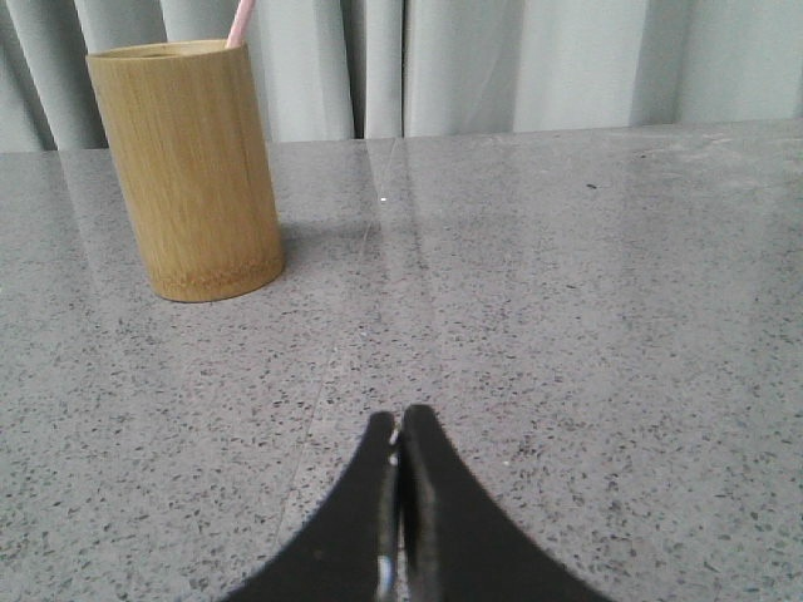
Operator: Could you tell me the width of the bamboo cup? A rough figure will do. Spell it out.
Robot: eight centimetres
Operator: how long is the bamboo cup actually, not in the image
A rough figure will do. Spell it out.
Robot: fifteen centimetres
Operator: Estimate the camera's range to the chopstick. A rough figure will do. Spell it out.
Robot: thirty-one centimetres
